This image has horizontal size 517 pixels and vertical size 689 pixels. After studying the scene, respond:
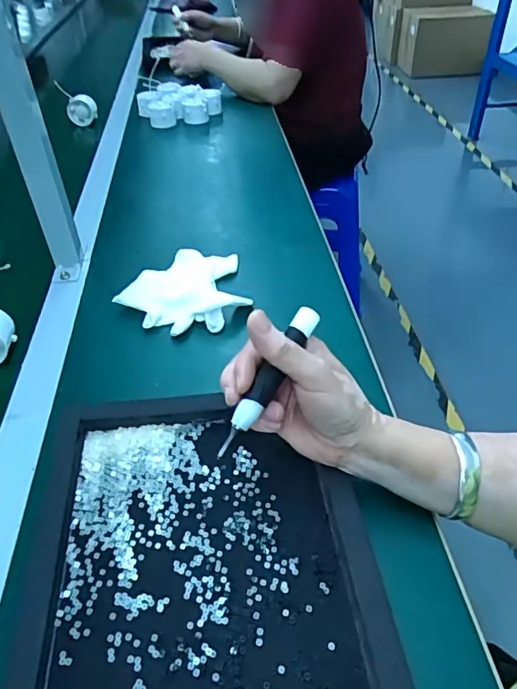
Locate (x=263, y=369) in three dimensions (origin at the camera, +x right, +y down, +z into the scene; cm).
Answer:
(0.4, 1.7, 34.6)

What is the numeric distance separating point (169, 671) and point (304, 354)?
200 millimetres

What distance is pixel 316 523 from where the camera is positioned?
356 millimetres

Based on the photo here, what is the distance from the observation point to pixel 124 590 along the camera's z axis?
1.064 ft

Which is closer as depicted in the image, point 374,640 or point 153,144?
point 374,640

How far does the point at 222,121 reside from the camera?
1044 millimetres

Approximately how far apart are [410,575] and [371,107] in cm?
243.9

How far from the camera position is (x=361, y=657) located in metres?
0.29

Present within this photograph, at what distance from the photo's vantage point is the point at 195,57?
1233 millimetres

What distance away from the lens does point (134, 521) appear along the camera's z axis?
36.0 centimetres

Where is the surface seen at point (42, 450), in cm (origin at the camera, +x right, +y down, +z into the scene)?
(-17.7, 8.7, 42.0)

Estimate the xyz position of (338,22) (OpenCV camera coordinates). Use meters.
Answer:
(0.190, -0.767, 1.221)

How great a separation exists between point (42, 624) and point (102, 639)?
4.2cm

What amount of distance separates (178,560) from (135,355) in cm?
23.3

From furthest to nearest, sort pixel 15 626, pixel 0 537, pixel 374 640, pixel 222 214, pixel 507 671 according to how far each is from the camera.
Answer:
1. pixel 222 214
2. pixel 507 671
3. pixel 0 537
4. pixel 15 626
5. pixel 374 640

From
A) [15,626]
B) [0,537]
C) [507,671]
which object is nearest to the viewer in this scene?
[15,626]

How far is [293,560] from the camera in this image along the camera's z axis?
13.20 inches

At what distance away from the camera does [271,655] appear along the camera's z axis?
0.965 ft

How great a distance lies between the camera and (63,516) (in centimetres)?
36.6

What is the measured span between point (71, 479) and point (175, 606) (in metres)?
0.13

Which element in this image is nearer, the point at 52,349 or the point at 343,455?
the point at 343,455

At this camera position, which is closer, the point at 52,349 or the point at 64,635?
the point at 64,635

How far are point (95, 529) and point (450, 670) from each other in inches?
9.81
